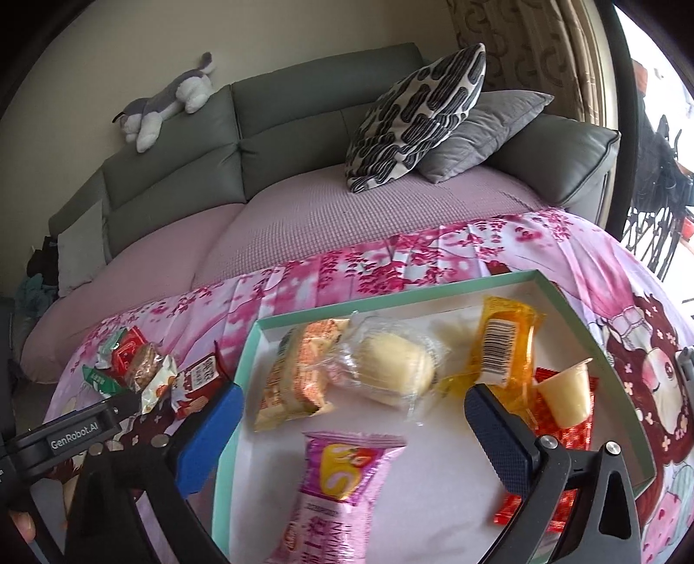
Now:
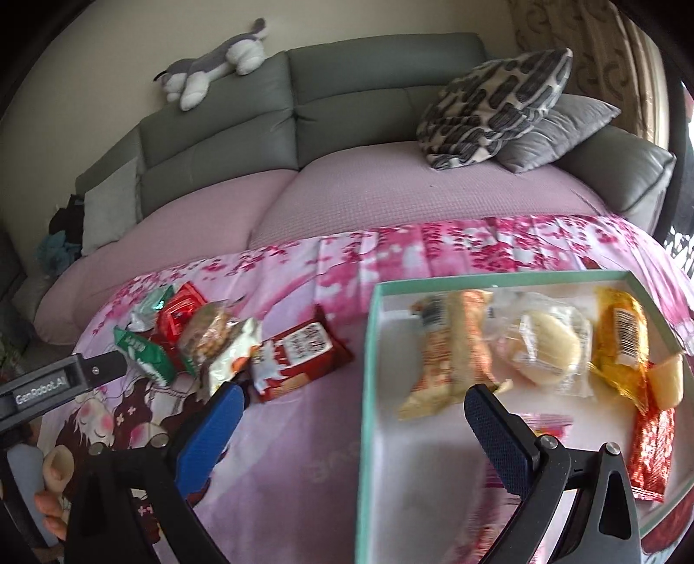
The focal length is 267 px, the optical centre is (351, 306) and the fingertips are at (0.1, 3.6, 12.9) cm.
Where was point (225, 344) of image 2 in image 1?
[153, 376]
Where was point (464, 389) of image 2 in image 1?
[296, 408]
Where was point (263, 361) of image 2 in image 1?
[177, 388]
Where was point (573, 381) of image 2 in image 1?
[415, 401]
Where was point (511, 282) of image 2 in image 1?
[379, 304]
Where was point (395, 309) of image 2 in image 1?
[274, 340]
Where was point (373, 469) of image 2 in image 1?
[237, 471]
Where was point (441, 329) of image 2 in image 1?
[280, 359]
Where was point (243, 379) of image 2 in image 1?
[164, 402]
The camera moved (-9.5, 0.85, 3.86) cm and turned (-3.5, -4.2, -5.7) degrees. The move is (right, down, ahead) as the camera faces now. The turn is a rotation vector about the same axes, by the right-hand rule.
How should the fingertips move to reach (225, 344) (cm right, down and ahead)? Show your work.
In image 1: (153, 376)
Lens distortion: too large to triangulate
Depth ≈ 18.7 cm
Right of the camera ≈ -9.6 cm
Down from the camera ≈ 2.9 cm
Offset = (right, down, depth) - fingertips = (-9.6, 2.9, 18.7) - (0.1, 3.6, 12.9) = (-9.7, -0.7, 5.8) cm
If I closed now, would that point be between the fingertips? no
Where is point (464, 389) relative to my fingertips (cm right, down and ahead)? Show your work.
In image 1: (296, 408)
Lens distortion: too large to triangulate
Depth ≈ 13.3 cm
Right of the camera ≈ 6.2 cm
Down from the camera ≈ 4.6 cm
Offset = (right, down, depth) - fingertips = (6.2, 4.6, 13.3) - (0.1, 3.6, 12.9) = (6.1, 1.0, 0.4) cm
If I closed now, would that point be between the fingertips? no
